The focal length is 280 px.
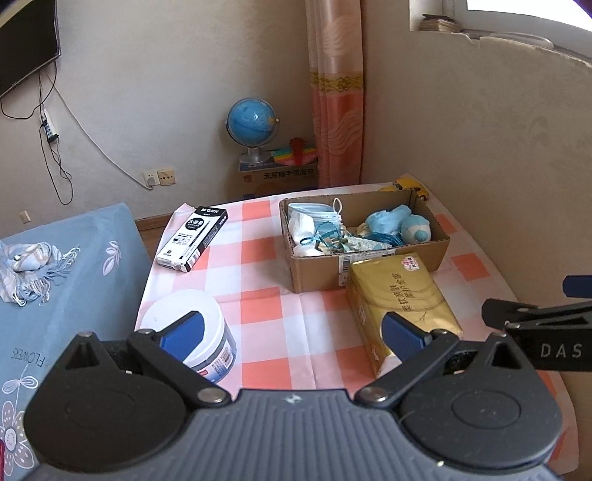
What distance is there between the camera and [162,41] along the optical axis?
846 millimetres

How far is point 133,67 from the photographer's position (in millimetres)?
886

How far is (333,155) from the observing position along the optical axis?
2.992 ft

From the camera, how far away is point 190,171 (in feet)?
4.211

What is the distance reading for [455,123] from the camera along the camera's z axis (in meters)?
0.420

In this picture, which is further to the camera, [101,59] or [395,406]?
[101,59]

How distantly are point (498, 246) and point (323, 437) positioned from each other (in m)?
0.469

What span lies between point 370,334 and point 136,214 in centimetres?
149.9

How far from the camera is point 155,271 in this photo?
425mm

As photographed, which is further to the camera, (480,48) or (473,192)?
(473,192)

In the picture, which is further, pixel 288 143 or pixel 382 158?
pixel 288 143

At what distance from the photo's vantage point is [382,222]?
38.7 centimetres

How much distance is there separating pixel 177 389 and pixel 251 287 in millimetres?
330

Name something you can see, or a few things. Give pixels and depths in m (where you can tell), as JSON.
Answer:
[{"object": "white tub", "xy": [192, 333], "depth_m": 0.119}, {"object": "cardboard box", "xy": [370, 272], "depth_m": 0.312}, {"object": "globe", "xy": [251, 125], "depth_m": 1.005}, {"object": "black pen box", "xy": [192, 238], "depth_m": 0.452}, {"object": "gold tissue pack", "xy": [403, 307]}, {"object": "pale blue scarf", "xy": [29, 266]}]

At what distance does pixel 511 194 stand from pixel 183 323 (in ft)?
1.487

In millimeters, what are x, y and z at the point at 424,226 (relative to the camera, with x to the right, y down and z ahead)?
(186, -32, 360)

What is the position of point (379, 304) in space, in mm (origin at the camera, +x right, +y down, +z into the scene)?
(91, 58, 276)

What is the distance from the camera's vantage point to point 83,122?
0.968m
